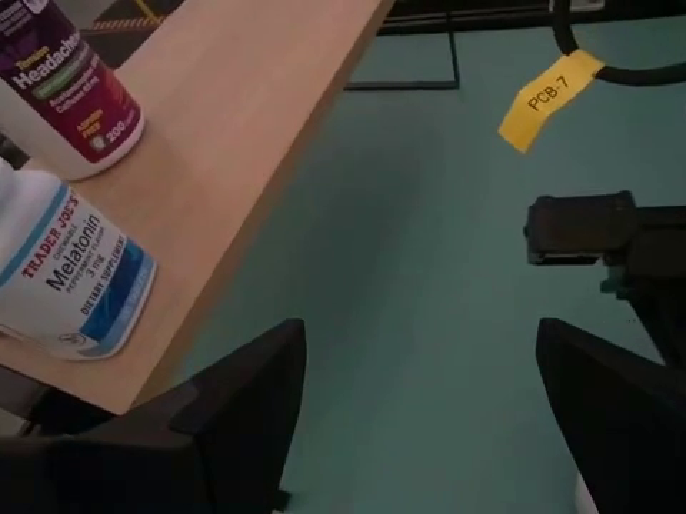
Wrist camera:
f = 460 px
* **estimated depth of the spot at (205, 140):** 25.8 cm
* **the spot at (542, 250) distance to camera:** 14.5 cm
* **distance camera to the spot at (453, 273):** 32.8 cm
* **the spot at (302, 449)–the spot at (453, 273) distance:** 15.6 cm
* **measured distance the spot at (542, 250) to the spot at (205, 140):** 18.9 cm
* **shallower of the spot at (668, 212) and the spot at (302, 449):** the spot at (668, 212)
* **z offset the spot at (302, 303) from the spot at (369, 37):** 7.5 cm
